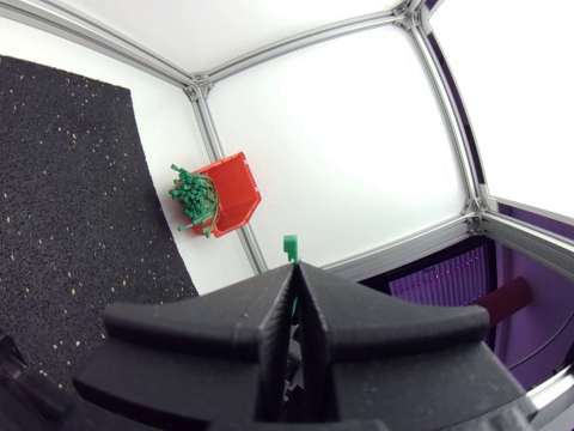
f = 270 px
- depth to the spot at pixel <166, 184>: 52.3 cm
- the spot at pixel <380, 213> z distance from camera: 81.2 cm
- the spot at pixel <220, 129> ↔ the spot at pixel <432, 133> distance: 67.6 cm
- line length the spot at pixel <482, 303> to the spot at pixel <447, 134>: 215.2 cm
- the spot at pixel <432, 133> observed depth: 73.9 cm
